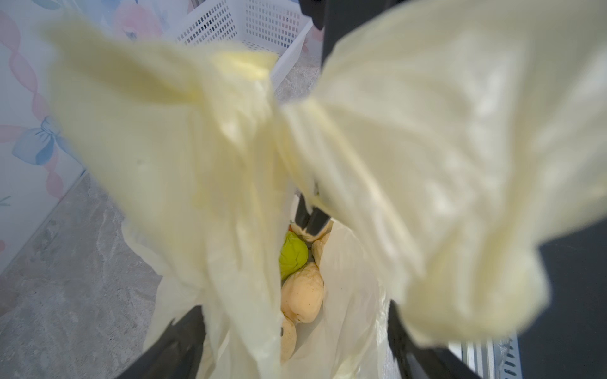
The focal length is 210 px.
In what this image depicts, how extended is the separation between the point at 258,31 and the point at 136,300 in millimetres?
672

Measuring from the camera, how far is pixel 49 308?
1.118ft

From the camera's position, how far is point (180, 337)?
74 millimetres

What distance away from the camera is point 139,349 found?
323mm

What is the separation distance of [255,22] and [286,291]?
66.1 cm

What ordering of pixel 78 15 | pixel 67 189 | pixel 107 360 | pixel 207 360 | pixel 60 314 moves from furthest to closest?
pixel 67 189 > pixel 78 15 > pixel 60 314 > pixel 107 360 > pixel 207 360

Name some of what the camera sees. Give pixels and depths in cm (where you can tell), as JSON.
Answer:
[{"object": "green pear", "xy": [293, 257]}, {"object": "pears", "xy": [303, 297], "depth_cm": 28.8}]

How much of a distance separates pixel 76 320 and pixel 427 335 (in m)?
0.498

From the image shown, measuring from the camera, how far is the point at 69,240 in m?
0.386

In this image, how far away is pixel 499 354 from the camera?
1.096 ft

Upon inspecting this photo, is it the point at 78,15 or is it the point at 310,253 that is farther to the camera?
the point at 78,15

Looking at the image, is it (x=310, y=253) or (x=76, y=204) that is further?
(x=76, y=204)

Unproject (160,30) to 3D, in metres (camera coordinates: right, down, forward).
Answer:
(-0.360, -0.398, 0.553)

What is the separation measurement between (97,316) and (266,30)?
0.704 metres

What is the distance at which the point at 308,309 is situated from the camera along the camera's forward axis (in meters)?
0.286

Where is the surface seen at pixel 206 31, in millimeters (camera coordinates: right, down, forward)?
(-237, -387, 543)

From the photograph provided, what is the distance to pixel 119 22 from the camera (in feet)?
1.511

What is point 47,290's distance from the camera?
0.352 metres
